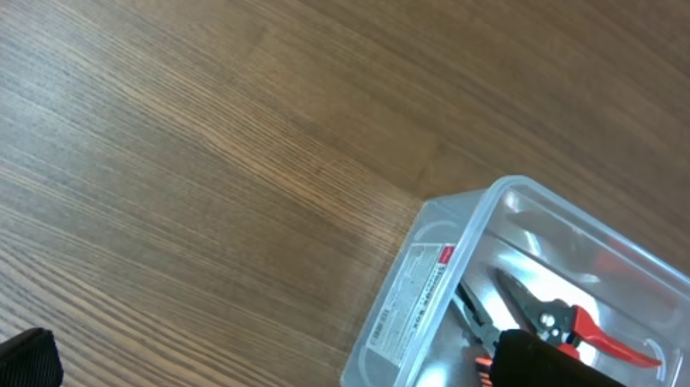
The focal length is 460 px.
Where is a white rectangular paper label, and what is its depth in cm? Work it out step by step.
Location: (427, 257)
Edge pixels: (383, 356), (433, 244)
Size in pixels = sqrt((433 - 383)^2 + (356 - 244)^2) = 123 px
Actual size ≈ 7.8 cm
Depth = focal length * actual size / size in pixels = 460 * 7.8 / 123 = 29.2 cm
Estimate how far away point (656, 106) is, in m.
0.42
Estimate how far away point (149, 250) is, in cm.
31.6
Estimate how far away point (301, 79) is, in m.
0.35
